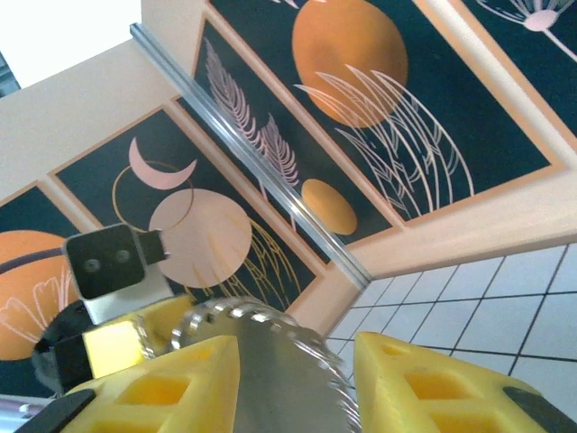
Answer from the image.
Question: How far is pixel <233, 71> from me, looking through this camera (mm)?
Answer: 814mm

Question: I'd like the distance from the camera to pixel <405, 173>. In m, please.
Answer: 0.666m

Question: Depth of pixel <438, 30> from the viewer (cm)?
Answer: 46.4cm

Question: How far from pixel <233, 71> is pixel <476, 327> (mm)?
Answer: 704mm

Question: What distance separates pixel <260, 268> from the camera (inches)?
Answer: 36.3in

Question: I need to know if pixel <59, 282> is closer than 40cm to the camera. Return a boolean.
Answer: false

